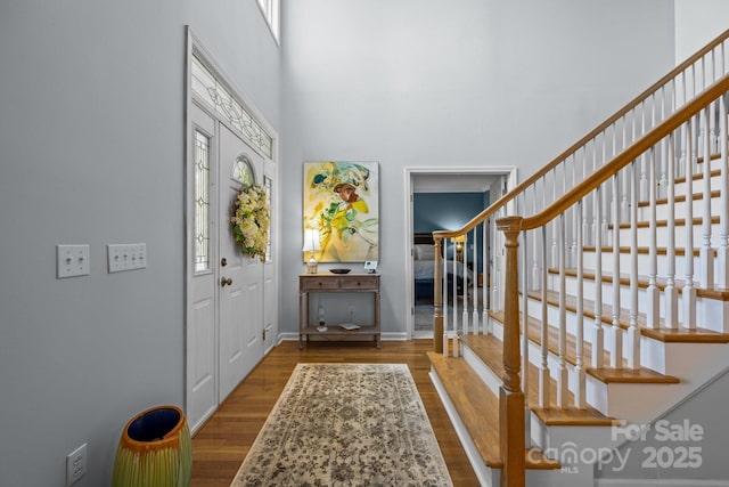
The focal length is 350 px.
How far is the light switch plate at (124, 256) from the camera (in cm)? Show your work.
Edges: (107, 257), (146, 257)
True span ≈ 17.2 cm
Span in pixels = 146 - 107 = 39 px
Depth = focal length × true span / span in pixels = 350 × 17.2 / 39 = 154.4 cm
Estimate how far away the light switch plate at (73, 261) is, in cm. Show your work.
Edges: (73, 244), (73, 277)
True span ≈ 11.5 cm
Span in pixels = 277 - 244 = 33 px
Depth = focal length × true span / span in pixels = 350 × 11.5 / 33 = 122.0 cm
